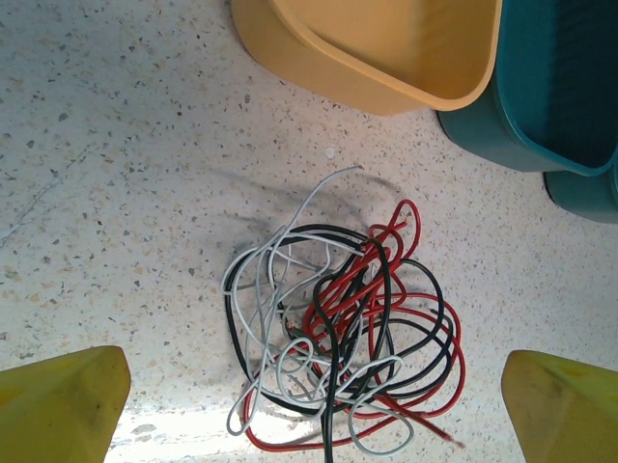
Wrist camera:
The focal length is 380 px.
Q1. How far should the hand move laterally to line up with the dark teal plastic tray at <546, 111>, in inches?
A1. Right by 9 in.

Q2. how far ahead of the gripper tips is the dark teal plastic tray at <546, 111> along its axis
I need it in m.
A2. Roughly 0.31 m.

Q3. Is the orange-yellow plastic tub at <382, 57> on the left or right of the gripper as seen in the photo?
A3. Right.

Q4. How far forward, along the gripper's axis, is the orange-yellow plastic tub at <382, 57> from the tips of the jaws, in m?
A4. Roughly 0.23 m.

